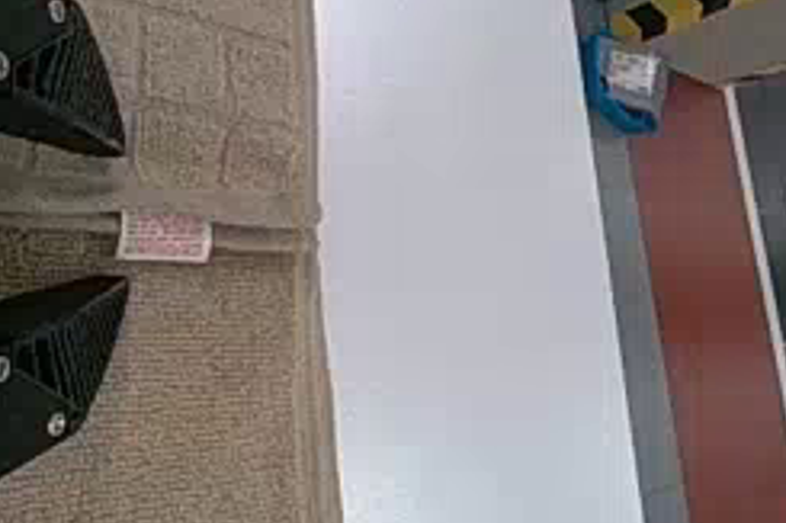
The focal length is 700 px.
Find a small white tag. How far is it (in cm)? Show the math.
Position in the image: (158, 239)
Edge pixels: (120, 237), (210, 237)
Size in the image = 210 - 120 = 90 px
Actual size ≈ 2.6 cm
Depth = focal length × actual size / size in the image = 700 × 2.6 / 90 = 20.2 cm
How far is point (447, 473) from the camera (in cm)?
27.6
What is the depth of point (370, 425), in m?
0.256
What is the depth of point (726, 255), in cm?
248.1
